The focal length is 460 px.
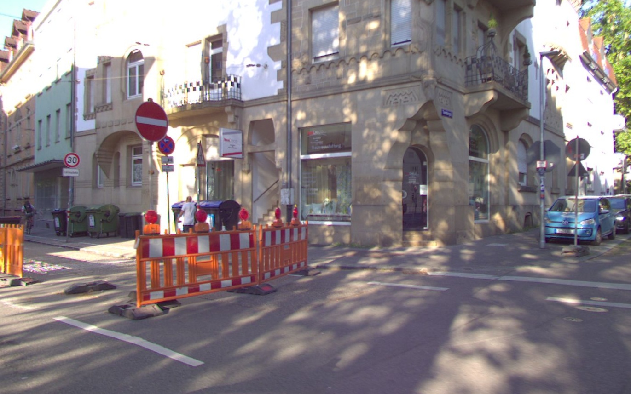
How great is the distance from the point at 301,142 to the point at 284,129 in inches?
28.3

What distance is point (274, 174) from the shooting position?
1782cm

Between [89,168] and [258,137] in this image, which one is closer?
[258,137]

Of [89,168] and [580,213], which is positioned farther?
[89,168]

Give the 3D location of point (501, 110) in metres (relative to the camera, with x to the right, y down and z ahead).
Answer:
(6.70, -3.04, 16.60)

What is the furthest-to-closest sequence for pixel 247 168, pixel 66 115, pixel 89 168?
pixel 66 115
pixel 89 168
pixel 247 168

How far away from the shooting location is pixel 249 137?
16.6m

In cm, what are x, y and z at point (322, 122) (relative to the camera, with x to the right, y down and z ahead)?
(22, -233, 1478)

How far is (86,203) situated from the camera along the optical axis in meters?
23.0

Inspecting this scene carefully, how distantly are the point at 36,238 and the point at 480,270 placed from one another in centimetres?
2887

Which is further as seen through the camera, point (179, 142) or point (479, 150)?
point (179, 142)

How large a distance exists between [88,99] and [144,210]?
7609 mm

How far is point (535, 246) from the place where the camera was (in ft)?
47.3

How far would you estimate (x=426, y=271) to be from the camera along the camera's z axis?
33.4 ft

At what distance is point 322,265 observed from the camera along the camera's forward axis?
1140 centimetres

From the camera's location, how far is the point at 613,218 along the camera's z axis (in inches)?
599

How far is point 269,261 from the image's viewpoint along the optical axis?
7.90 meters

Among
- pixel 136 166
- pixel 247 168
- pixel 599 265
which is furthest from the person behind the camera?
pixel 136 166

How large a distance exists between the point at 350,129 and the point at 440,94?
3079mm

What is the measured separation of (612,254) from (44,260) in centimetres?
1746

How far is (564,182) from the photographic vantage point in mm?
23881

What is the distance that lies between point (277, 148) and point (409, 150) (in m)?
4.56

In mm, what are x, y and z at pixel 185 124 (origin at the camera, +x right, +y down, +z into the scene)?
(-5245, -2849, 18348)
